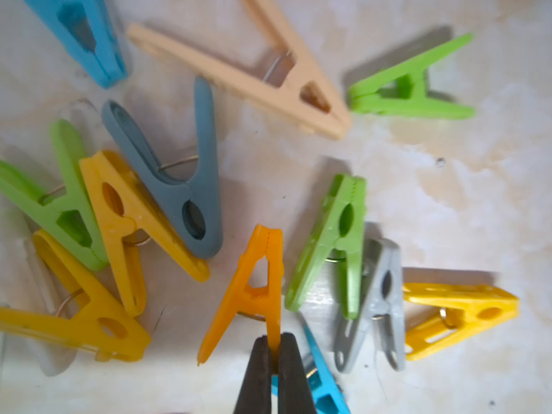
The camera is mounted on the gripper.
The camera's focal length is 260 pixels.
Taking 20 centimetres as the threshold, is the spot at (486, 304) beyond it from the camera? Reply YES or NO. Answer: NO
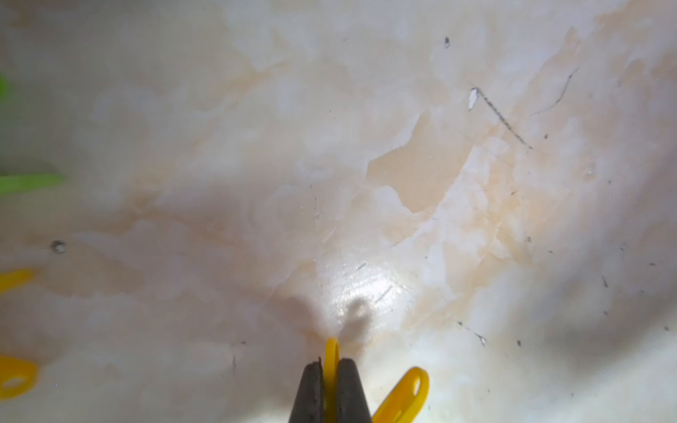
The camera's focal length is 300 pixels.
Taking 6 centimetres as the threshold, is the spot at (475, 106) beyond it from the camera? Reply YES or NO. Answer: YES
